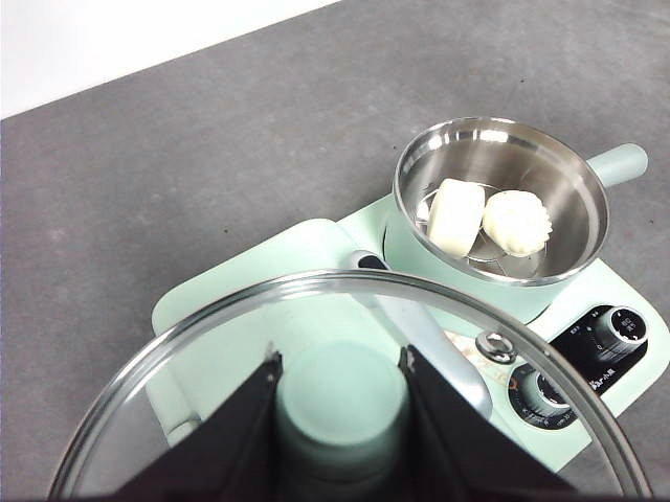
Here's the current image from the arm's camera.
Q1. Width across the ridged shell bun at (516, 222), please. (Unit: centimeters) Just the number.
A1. 5.6

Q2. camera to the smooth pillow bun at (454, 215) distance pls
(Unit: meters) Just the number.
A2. 0.365

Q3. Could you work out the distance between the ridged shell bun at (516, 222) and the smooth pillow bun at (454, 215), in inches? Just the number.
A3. 1.8

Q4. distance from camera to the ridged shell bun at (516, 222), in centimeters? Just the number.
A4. 36.4

